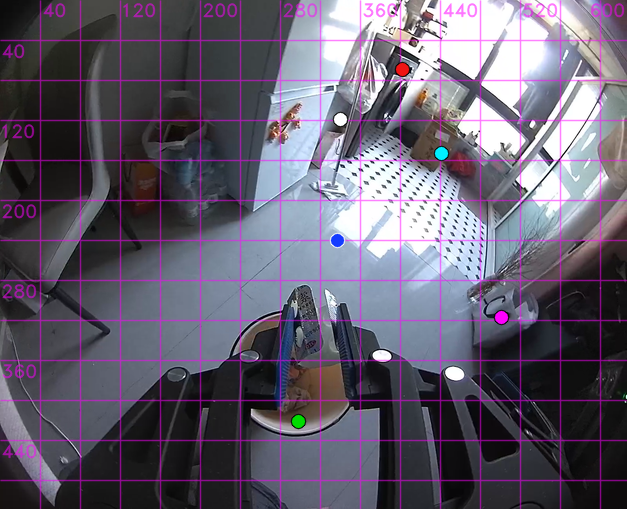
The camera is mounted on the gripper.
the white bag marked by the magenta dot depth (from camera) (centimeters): 87.5
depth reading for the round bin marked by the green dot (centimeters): 41.0
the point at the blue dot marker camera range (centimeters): 116.5
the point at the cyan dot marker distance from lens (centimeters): 187.8
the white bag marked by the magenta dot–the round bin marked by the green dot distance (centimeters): 105.7
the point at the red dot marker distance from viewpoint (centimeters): 112.2
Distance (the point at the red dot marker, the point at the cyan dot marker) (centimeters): 101.0
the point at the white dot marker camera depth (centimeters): 128.7
